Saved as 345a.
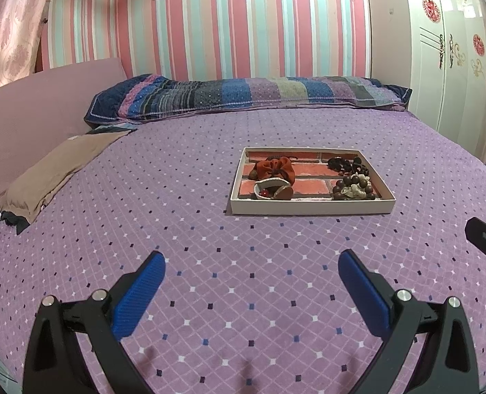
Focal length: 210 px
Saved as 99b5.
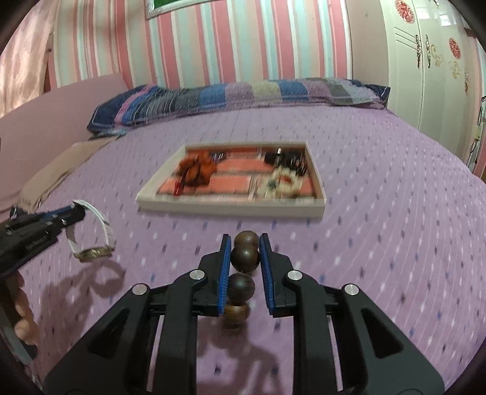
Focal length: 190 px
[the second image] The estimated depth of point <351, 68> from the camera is 1.275 meters.
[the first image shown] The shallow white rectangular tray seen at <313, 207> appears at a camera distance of 0.373 meters.
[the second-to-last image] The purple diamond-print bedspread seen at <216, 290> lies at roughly 0.270 meters from the camera.
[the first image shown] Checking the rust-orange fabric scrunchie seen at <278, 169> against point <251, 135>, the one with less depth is the rust-orange fabric scrunchie seen at <278, 169>.
